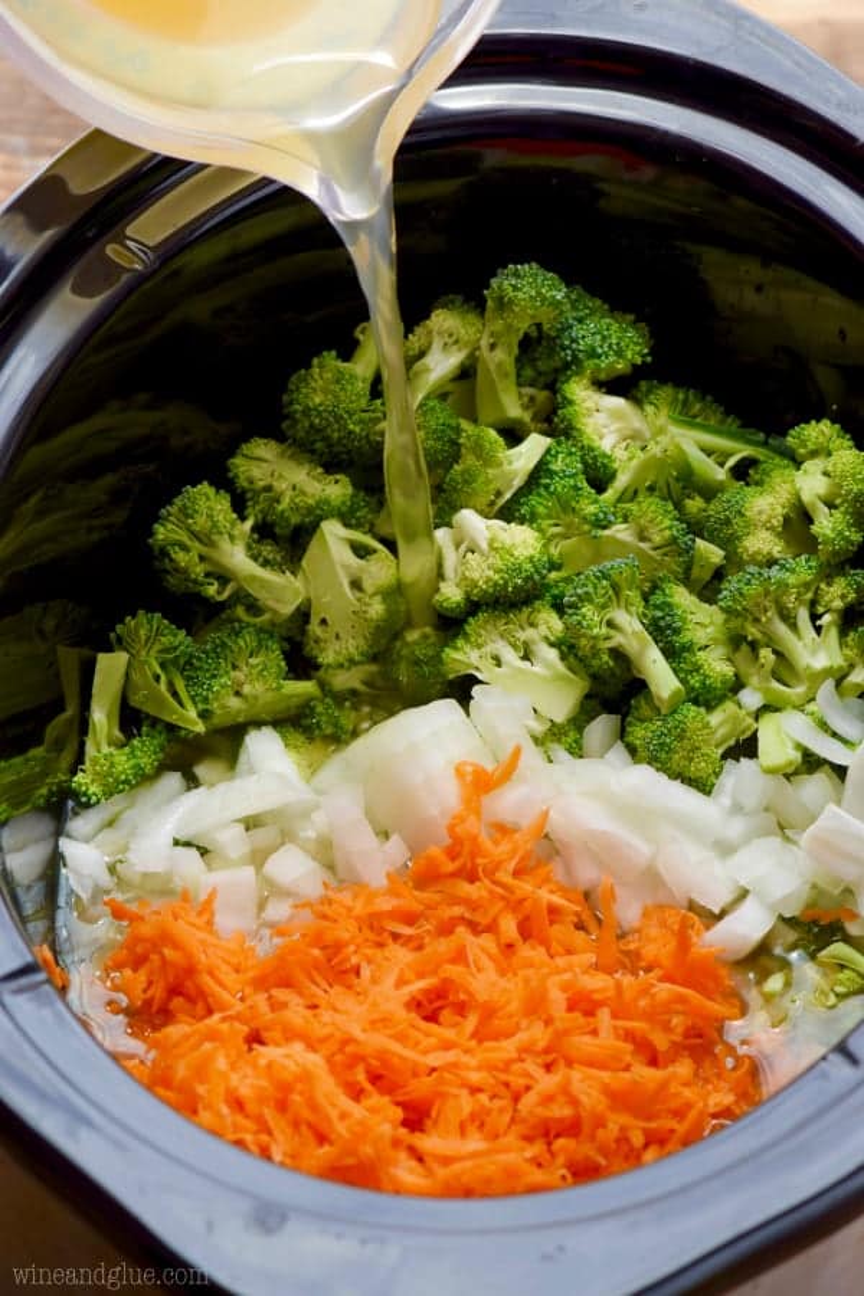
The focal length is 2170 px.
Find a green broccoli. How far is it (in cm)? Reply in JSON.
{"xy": [506, 336], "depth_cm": 66.2}
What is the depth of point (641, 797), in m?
0.613
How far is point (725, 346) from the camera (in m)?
0.677
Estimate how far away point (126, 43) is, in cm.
54.4
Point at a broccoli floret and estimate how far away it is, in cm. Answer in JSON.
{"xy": [684, 448], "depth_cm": 66.1}
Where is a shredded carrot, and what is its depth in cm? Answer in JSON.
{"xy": [442, 1026], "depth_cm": 56.3}
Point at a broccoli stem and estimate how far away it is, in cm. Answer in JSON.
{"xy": [107, 703], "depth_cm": 64.4}
